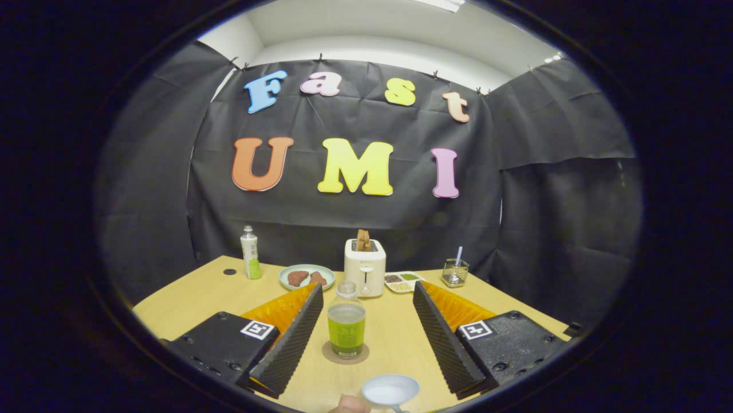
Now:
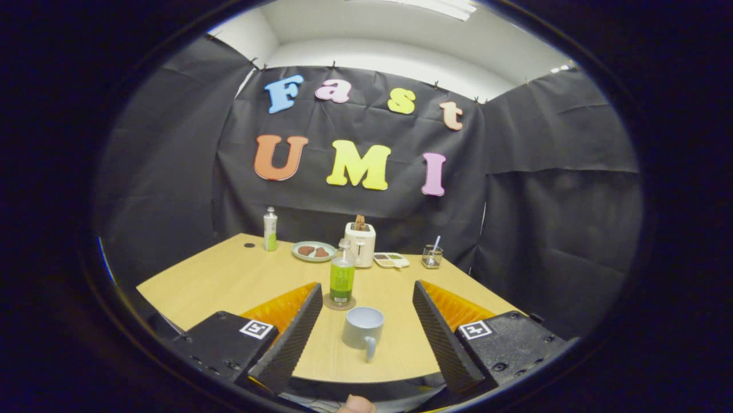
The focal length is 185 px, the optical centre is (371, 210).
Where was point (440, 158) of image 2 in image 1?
[450, 154]
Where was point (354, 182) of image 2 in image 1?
[351, 188]
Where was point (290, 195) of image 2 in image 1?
[276, 208]
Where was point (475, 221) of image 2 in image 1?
[492, 224]
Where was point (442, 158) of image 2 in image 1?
[453, 154]
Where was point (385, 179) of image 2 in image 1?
[389, 181]
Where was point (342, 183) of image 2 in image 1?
[337, 189]
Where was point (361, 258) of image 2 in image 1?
[368, 286]
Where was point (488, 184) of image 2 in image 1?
[503, 181]
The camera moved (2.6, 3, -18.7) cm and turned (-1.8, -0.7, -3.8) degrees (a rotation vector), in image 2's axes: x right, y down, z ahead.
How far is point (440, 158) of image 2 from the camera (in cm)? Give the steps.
Match in image 1: (450, 154)
Lens distortion: too large to triangulate
Depth ~ 106.3 cm
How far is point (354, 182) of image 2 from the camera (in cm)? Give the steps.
Match in image 1: (351, 188)
Lens distortion: small
Corrected for the turn = (351, 188) rotated by (1.8, 0.7, 3.8) degrees = (355, 181)
Parallax in x = 355 - 354 = 1 px, too small to triangulate
Depth ~ 99.8 cm
